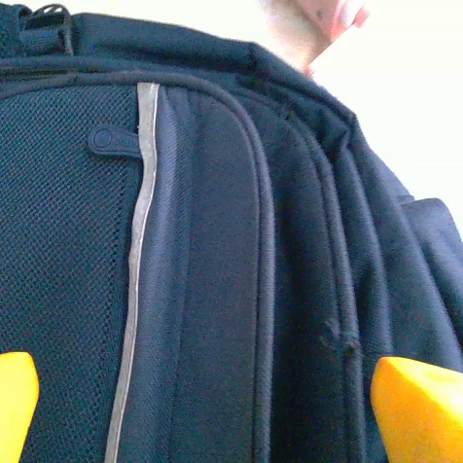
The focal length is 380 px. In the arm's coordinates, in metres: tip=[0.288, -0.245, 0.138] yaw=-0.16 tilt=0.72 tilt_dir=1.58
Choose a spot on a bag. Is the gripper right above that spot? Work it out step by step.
Bag: at (207, 224)
Where the gripper would land: (218, 366)
Gap right in the picture ≈ -0.003 m
Gap up in the picture ≈ 0.049 m
Picture right, in the arm's axes = (cos(yaw), sin(yaw)) = (cos(-0.16), sin(-0.16)) = (0.987, -0.159)
Picture up, in the arm's axes = (-sin(yaw), cos(yaw)) = (0.159, 0.987)
Move = gap right · picture right + gap up · picture up = -0.003 · (0.987, -0.159) + 0.049 · (0.159, 0.987) = (0.005, 0.049) m
Goal = tip + move = (0.288, -0.245) + (0.005, 0.049) = (0.293, -0.196) m
Length of the move = √(0.005² + 0.049²) = 0.049 m
Lined up (within 0.02 m)? 0.049 ≥ 0.02, so no
